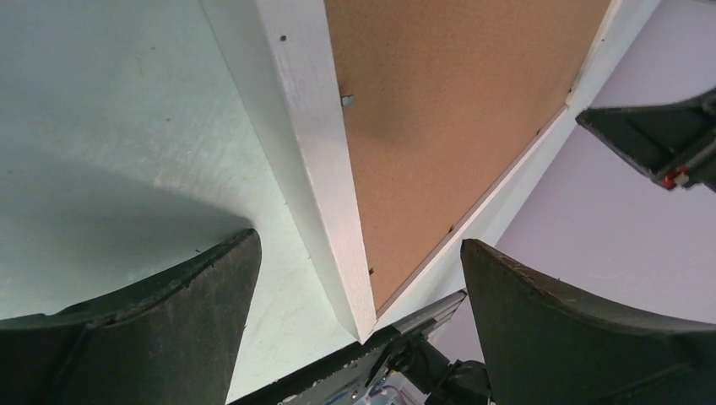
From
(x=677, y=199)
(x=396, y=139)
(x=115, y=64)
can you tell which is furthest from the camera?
(x=677, y=199)

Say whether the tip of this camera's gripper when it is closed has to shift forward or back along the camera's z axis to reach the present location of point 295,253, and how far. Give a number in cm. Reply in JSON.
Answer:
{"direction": "forward", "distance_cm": 3.5}

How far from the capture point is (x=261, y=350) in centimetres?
21.5

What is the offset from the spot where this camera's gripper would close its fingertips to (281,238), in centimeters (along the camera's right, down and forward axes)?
(-3.5, -0.2, 1.9)

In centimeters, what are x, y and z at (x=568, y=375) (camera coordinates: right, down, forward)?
(4.3, 3.5, 7.4)

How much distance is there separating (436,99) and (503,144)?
0.525ft

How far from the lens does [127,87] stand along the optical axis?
8.6cm

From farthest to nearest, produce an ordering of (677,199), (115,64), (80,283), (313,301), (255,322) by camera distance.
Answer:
(677,199), (313,301), (255,322), (80,283), (115,64)

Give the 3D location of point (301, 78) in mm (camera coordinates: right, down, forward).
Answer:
(-15, -32, 93)

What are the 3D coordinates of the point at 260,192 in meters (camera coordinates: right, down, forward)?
(-0.039, -0.004, 0.141)

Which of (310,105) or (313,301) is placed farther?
(313,301)

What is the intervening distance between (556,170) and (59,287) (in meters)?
0.826

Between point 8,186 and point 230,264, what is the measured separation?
0.062m

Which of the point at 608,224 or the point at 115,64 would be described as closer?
the point at 115,64

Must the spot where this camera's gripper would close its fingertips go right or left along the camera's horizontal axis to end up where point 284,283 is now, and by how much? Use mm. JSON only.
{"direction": "left", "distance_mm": 39}

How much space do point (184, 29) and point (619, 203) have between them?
2.710ft

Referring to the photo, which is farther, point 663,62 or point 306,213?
point 663,62

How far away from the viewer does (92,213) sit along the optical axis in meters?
0.096

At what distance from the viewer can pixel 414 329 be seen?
0.542 m

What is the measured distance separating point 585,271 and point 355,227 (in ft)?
2.407

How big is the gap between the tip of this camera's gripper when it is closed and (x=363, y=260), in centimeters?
4.2

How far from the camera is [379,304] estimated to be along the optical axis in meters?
0.279

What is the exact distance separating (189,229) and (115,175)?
0.033 meters

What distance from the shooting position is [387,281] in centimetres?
26.2

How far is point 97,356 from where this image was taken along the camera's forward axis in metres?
0.062

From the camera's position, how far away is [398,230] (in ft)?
0.744

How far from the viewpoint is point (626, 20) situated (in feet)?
1.693
